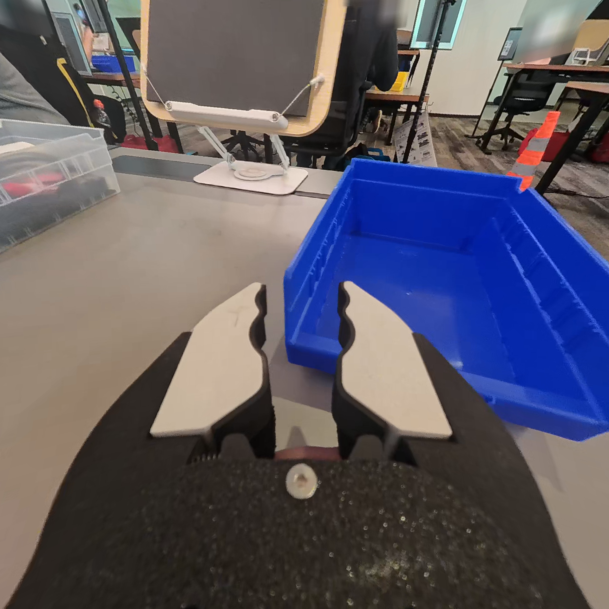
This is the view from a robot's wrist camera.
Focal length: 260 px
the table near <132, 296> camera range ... 11.4 in
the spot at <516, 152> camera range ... 137.6 in
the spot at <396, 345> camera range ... 3.4 in
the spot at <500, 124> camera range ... 162.7 in
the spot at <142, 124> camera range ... 40.5 in
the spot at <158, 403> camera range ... 2.6 in
